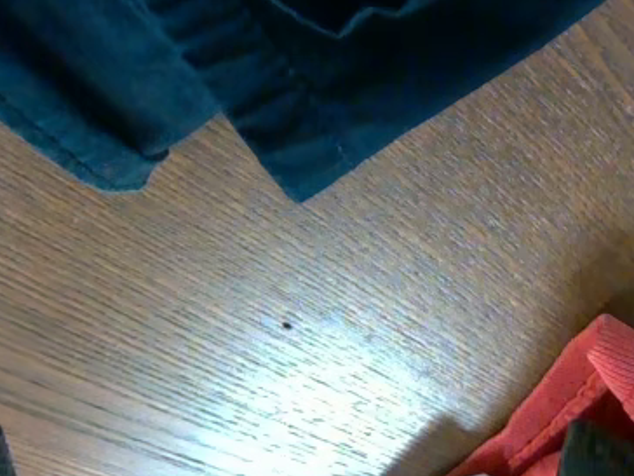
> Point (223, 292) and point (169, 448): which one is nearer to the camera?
point (223, 292)
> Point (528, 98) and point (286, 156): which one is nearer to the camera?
point (286, 156)
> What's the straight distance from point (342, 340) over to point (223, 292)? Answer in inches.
1.6 inches
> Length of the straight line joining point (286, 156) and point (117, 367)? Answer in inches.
4.0 inches
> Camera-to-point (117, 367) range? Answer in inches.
6.2 inches
